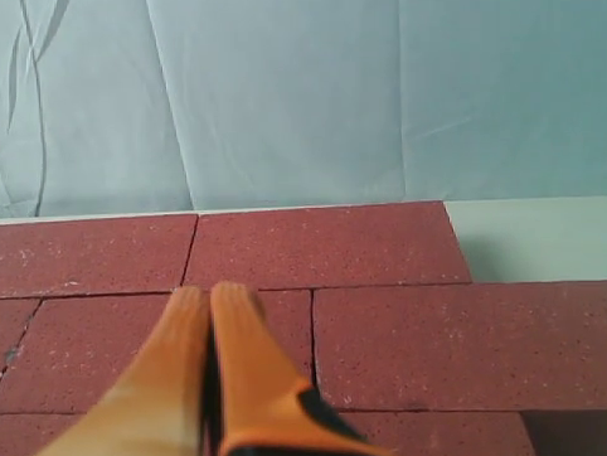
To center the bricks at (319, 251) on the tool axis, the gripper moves 10 centimetres right and 19 centimetres down.
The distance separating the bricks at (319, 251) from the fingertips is 45 centimetres.
